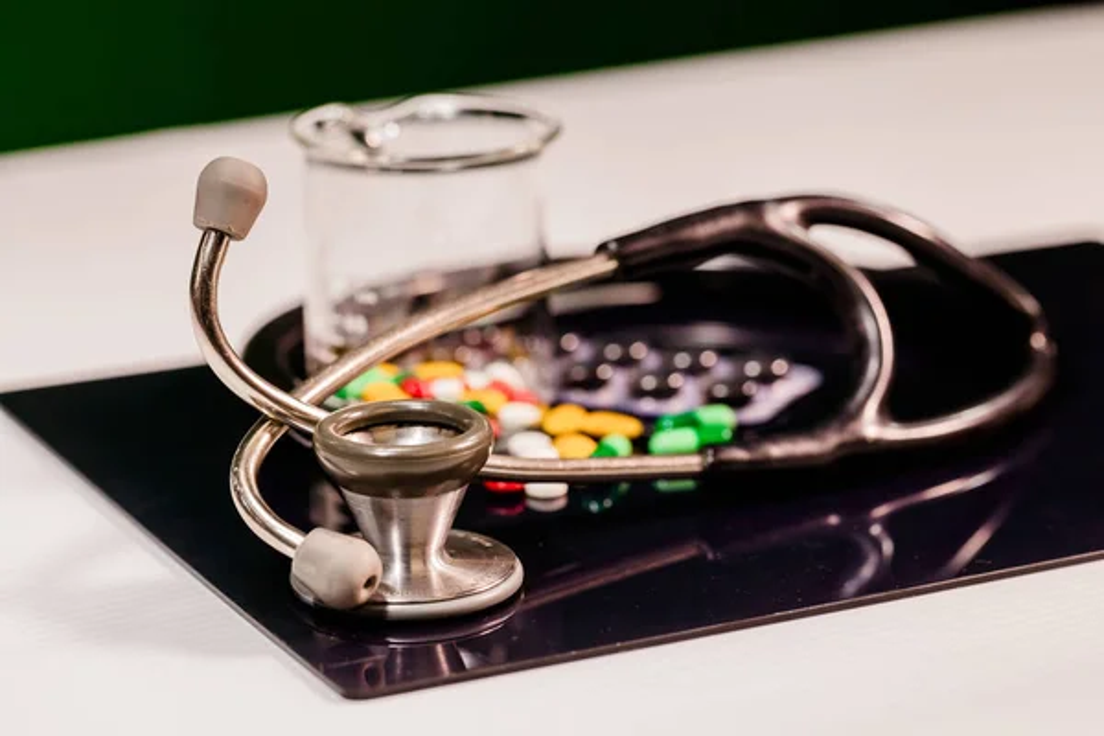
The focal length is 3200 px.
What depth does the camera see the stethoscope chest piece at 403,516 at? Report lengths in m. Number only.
0.666
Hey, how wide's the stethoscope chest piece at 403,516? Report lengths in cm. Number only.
4.5
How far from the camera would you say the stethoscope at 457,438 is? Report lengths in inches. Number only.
26.1
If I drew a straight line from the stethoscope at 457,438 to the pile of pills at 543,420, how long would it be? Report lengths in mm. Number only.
142
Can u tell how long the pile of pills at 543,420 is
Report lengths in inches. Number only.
3.8
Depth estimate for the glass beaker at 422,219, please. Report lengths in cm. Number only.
83.8
